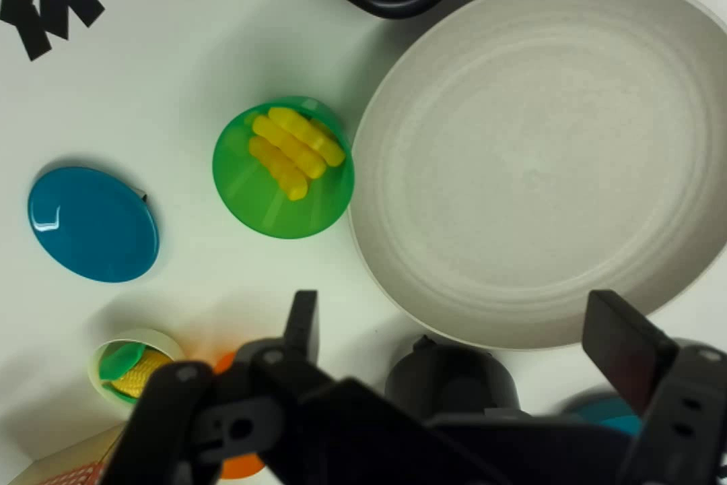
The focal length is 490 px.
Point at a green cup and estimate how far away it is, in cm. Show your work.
Pixel: (287, 219)
Edge pixels: (257, 106), (312, 234)
Span in pixels = √((312 - 257)² + (234 - 106)²) = 139 px
Real span ≈ 8.5 cm
Depth = focal length × real span / span in pixels = 490 × 8.5 / 139 = 30.0 cm
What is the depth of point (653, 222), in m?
0.346
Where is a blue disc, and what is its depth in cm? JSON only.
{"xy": [89, 214], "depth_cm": 37.0}
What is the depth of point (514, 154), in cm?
33.0
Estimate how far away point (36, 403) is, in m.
0.485
